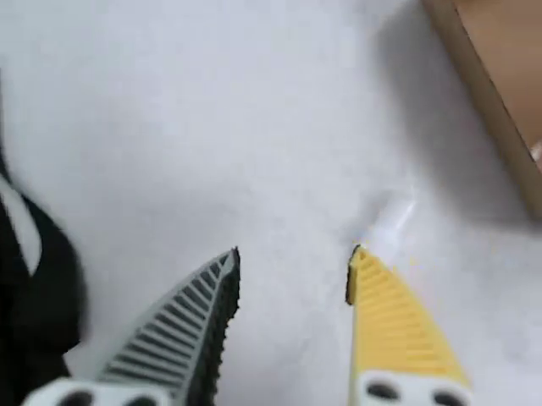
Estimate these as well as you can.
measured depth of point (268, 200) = 22.2 cm.
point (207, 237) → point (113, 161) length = 7.7 cm.
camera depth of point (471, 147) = 19.7 cm.
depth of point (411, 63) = 19.7 cm.
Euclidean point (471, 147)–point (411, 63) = 5.3 cm.
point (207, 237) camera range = 23.7 cm.
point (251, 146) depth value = 21.9 cm.
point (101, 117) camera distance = 23.7 cm.
